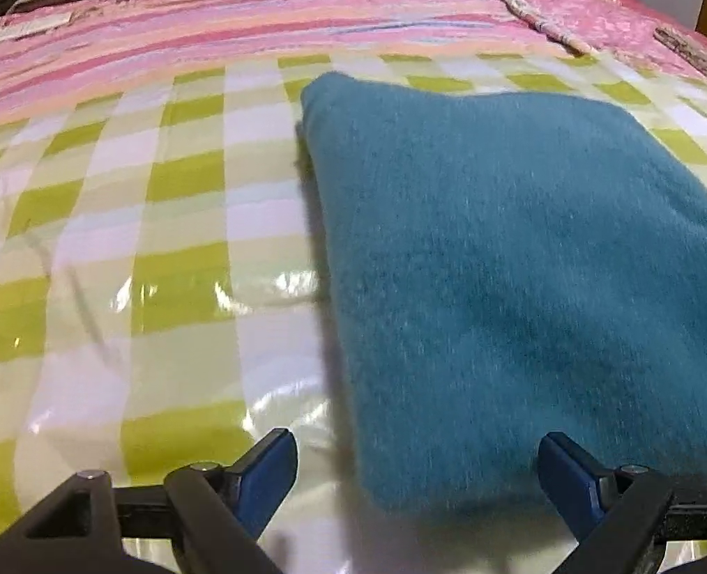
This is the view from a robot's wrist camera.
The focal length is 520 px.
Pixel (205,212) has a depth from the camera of 32cm.
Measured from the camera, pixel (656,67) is 63cm away.
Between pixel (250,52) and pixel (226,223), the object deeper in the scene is pixel (250,52).
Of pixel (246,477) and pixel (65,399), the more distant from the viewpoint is pixel (65,399).
